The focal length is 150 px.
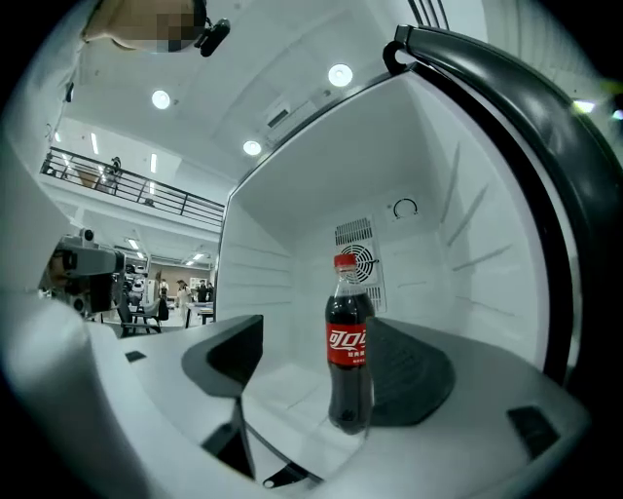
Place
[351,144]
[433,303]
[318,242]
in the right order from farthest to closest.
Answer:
[318,242] → [433,303] → [351,144]

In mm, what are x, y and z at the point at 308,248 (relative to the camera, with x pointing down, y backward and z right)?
(4, -408, -11)

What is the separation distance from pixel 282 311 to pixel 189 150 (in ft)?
16.796

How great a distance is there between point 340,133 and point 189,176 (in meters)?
5.014

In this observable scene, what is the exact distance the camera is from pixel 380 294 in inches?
10.67

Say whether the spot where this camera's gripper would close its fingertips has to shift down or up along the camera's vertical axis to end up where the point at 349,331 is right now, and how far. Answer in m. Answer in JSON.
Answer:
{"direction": "down", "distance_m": 0.042}

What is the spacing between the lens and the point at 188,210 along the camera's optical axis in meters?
3.228

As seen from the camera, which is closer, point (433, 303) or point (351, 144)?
point (351, 144)

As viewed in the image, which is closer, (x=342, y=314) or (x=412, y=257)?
(x=342, y=314)

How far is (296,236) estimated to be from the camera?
0.435m

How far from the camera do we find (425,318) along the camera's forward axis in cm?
21.7

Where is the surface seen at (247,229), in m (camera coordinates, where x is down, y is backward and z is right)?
(-0.040, -0.326, -0.150)

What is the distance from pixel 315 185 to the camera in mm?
271

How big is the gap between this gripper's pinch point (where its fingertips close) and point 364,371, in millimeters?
127

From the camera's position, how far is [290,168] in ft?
0.759

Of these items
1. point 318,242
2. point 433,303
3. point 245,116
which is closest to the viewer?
point 433,303

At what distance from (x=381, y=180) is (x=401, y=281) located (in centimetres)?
19.7

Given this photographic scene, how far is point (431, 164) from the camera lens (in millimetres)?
156

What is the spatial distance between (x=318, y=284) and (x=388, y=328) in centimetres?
30.4

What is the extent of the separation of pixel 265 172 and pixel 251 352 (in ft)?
0.859

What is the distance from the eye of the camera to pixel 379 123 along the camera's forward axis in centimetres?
14.7

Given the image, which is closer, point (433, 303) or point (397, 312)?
point (433, 303)

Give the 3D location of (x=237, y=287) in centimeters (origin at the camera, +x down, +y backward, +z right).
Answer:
(8.4, -28.1, -15.6)

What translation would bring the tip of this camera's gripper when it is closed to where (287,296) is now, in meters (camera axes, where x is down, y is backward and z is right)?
(0.083, -0.276, -0.059)

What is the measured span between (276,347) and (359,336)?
0.889ft

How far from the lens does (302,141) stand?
0.610ft

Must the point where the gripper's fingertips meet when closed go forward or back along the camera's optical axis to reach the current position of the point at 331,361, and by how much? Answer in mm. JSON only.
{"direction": "forward", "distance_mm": 44}
